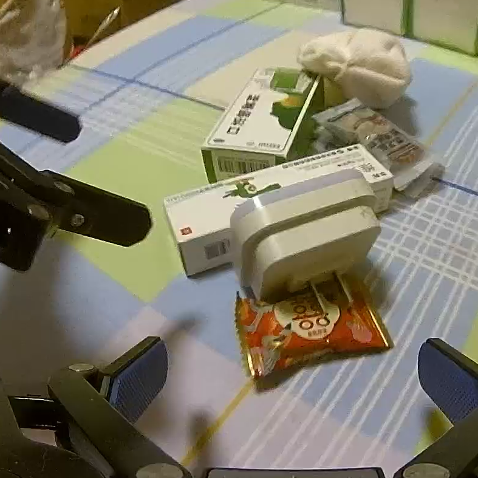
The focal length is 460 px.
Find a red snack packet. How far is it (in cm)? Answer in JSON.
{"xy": [311, 331], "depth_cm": 19.1}
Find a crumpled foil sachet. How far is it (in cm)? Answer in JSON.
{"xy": [378, 137], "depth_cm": 28.3}
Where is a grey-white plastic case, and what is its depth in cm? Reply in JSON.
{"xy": [311, 228], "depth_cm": 18.2}
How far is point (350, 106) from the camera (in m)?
0.314
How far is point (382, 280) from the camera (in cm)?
22.9
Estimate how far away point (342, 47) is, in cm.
31.1
